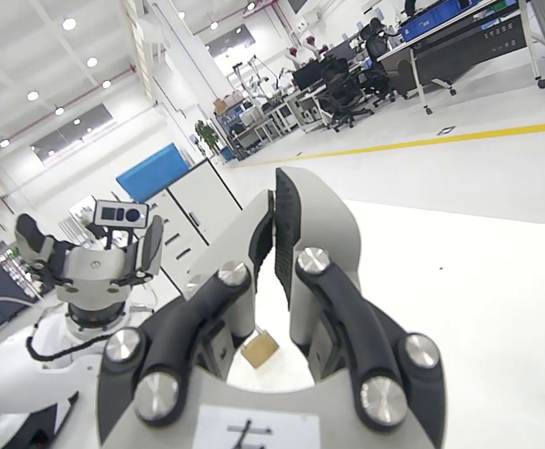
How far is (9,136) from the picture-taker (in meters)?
5.792

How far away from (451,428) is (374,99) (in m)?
5.131

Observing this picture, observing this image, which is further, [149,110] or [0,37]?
[149,110]

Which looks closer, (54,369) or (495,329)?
(495,329)

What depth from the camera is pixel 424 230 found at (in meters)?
0.484

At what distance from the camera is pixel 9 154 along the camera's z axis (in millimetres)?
5948

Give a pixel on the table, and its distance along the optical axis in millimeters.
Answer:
[486, 315], 318 millimeters

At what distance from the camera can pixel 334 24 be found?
241.95 inches

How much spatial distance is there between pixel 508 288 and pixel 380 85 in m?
4.773

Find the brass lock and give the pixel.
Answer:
(259,348)

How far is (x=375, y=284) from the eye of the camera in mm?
451

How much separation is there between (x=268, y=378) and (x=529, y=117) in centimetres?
250.9

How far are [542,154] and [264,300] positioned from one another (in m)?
1.908

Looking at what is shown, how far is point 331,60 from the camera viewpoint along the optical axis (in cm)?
453.0

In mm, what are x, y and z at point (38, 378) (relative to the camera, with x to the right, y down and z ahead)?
(-311, 207, 406)

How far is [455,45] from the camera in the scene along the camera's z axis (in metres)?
2.692

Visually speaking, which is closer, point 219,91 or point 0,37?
point 0,37

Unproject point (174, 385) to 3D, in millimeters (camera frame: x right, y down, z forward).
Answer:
(-20, 33, 66)

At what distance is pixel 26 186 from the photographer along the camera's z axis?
6.144 metres
